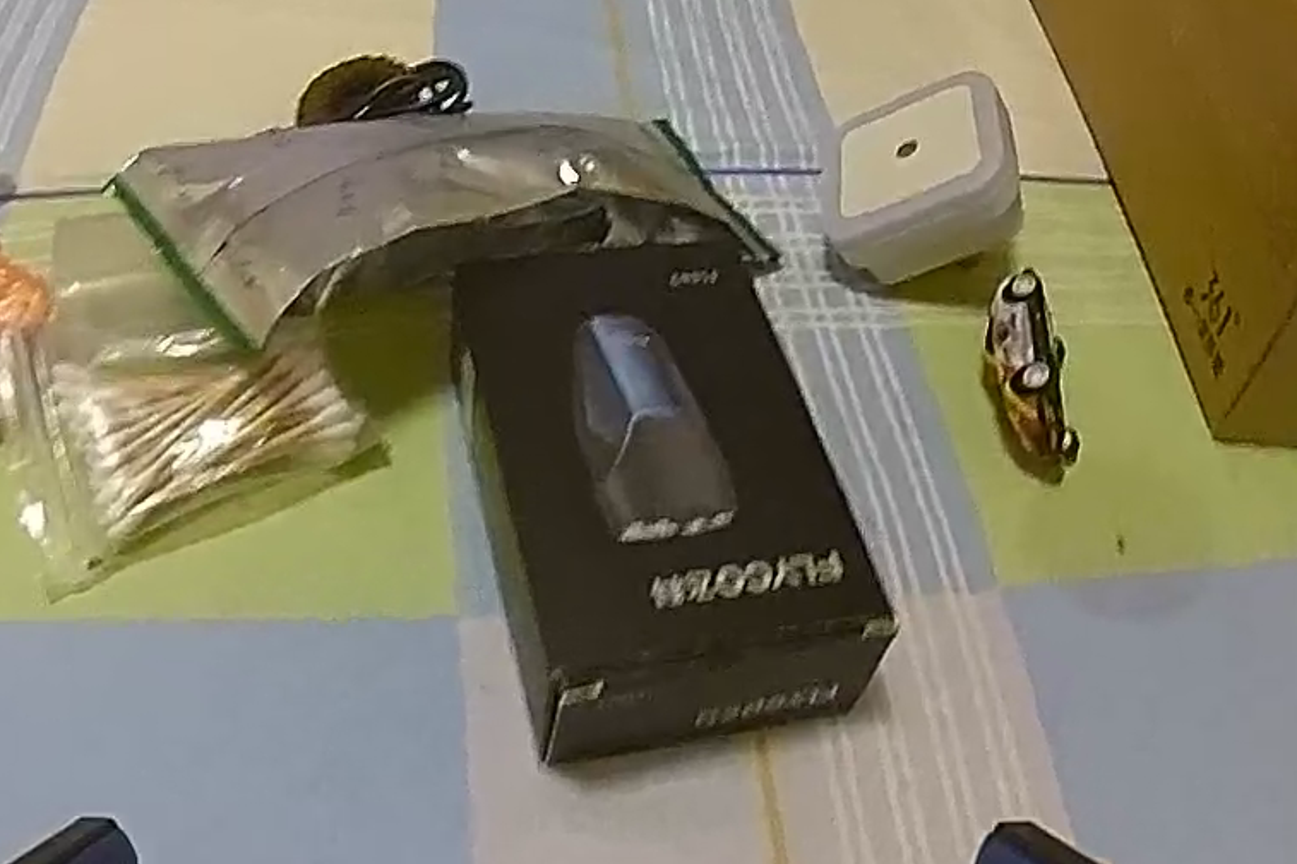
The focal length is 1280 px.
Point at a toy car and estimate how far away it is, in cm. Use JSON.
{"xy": [1032, 367], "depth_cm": 34.1}
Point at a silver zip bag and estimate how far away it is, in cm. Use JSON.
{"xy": [425, 222], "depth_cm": 31.4}
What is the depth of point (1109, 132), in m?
0.44
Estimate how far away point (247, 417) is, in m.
0.32
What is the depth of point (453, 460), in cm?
34.4
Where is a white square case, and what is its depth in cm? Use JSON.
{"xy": [919, 184], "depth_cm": 36.8}
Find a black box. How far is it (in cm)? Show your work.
Position in the image: (679, 494)
Edge pixels: (489, 522), (827, 454)
Apparent size = √((827 - 489)² + (522 - 454)²) = 345 px
True size ≈ 8.0 cm
Depth = focal length × true size / apparent size = 1280 × 8.0 / 345 = 29.7 cm
